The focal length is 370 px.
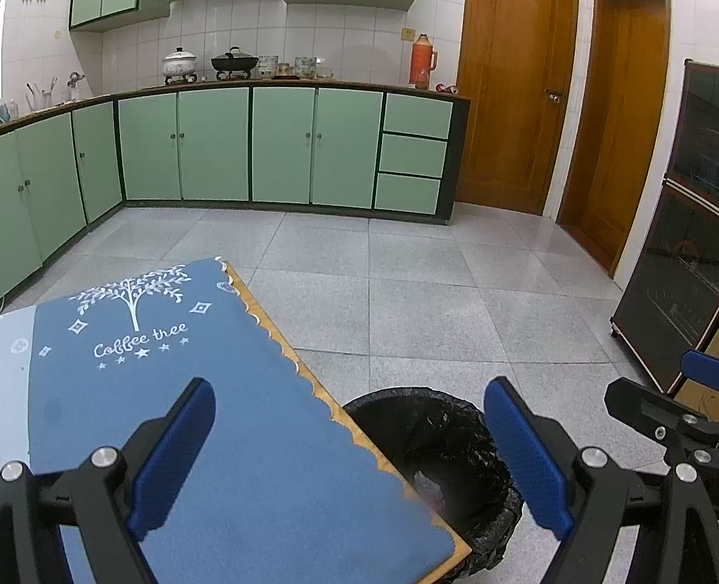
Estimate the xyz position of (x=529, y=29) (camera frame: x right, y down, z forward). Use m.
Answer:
(1.223, -1.859, 1.912)

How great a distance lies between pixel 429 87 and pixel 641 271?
1642 mm

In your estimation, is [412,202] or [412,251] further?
[412,202]

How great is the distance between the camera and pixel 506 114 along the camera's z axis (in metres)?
2.285

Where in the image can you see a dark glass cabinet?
(708, 217)

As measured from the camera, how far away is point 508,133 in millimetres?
2361

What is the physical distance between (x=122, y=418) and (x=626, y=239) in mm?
2326

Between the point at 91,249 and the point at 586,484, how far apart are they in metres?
2.175

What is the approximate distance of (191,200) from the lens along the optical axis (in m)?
2.094

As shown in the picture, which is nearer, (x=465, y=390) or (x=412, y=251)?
(x=465, y=390)

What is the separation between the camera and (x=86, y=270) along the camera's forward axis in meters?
1.425

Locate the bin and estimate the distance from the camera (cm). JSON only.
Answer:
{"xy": [432, 451], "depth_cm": 66.8}

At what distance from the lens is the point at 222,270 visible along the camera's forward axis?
55.9cm

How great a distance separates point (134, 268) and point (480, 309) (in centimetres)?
155.8

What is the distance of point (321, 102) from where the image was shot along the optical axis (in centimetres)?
178.8

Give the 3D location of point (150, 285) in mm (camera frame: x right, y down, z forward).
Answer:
(-321, -10, 502)

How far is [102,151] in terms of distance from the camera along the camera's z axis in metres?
1.719

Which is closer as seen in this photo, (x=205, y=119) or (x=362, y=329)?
(x=362, y=329)

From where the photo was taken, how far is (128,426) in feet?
0.976
